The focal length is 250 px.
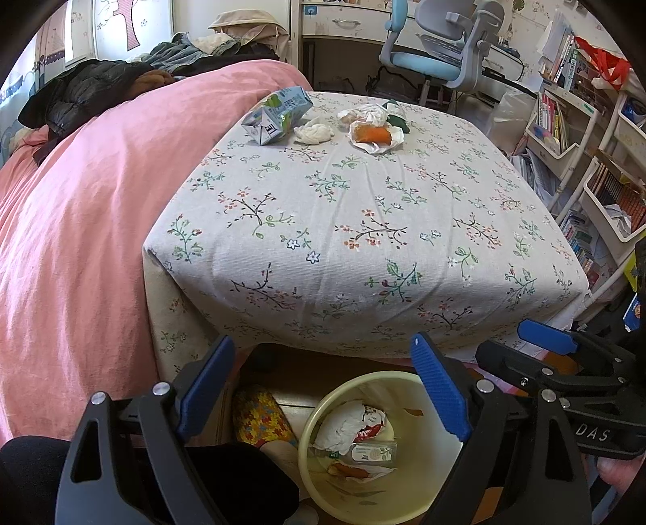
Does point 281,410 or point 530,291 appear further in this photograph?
point 281,410

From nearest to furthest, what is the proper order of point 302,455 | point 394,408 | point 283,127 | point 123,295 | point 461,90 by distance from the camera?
point 123,295, point 302,455, point 283,127, point 394,408, point 461,90

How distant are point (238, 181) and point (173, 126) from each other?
0.170 meters

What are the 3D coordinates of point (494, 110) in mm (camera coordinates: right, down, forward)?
(692, -649, 664)

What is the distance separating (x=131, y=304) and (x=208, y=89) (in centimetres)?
42.5

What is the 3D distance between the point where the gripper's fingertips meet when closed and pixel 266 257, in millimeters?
73

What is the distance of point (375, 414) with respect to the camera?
1.426 feet

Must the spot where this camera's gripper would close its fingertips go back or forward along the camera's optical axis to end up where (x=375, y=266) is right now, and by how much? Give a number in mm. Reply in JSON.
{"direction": "forward", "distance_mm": 42}

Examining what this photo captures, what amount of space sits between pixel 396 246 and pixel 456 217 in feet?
0.291

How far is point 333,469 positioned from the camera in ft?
1.217

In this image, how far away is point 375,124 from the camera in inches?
11.06

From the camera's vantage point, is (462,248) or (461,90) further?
(461,90)

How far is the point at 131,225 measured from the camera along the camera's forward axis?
0.178 metres

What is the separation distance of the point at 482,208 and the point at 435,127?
256 millimetres

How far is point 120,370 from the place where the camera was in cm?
13.6

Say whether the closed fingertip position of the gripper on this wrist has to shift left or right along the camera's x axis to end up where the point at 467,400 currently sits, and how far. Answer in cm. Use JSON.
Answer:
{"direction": "right", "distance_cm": 4.6}

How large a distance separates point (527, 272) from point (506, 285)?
34mm

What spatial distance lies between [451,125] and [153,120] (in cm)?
54.6

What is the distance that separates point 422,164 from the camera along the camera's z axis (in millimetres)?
276

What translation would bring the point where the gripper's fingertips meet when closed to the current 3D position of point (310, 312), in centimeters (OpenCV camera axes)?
(-1.0, -0.2, 6.8)

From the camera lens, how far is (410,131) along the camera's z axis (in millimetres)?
348

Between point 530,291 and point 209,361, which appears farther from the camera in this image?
point 530,291

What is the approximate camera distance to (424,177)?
0.254 m

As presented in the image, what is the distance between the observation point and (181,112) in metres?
0.278

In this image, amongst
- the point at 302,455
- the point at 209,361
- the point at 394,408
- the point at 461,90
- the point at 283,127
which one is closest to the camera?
the point at 209,361

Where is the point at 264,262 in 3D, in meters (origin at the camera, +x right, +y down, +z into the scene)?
(-0.042, -0.006, 0.173)

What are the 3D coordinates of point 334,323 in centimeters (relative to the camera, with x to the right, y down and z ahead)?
(1.0, 4.5, 21.3)
